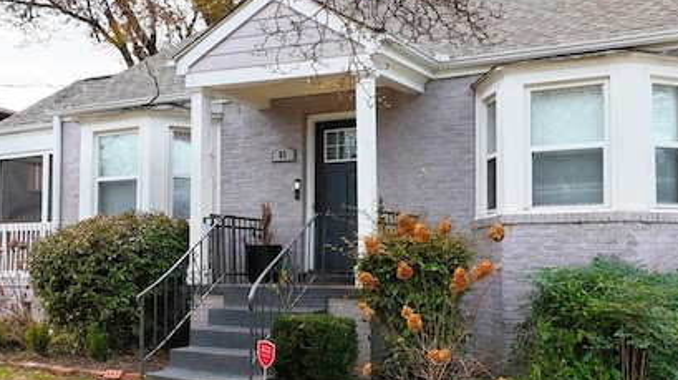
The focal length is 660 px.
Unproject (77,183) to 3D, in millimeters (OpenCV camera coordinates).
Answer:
(-4555, -106, 11736)

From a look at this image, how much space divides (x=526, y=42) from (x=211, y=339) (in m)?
5.14

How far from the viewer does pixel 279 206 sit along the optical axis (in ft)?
31.6

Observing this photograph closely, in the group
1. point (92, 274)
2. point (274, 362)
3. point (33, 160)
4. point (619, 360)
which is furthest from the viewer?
point (33, 160)

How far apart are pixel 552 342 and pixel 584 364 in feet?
1.08

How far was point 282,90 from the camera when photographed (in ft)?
29.7

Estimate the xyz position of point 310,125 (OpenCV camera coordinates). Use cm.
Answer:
(-40, -93, 965)

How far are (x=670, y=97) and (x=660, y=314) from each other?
3.04 m

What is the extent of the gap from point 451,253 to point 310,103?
383 cm

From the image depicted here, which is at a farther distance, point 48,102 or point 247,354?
point 48,102

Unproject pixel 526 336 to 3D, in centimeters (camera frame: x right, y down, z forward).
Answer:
(183, 142, 627)

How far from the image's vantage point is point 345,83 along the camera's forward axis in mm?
7746

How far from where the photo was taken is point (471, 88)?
834 cm

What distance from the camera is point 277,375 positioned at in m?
6.51

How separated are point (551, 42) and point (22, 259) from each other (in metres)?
9.07

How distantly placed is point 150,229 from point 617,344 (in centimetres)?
609

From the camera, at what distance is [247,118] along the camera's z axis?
10.1 m

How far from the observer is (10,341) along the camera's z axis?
9.06 meters

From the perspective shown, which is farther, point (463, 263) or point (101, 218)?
point (101, 218)

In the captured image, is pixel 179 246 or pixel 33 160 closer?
pixel 179 246

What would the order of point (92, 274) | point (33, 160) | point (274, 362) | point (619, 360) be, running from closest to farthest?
point (619, 360) < point (274, 362) < point (92, 274) < point (33, 160)

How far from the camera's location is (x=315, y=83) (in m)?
8.35

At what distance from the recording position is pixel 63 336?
8637 mm
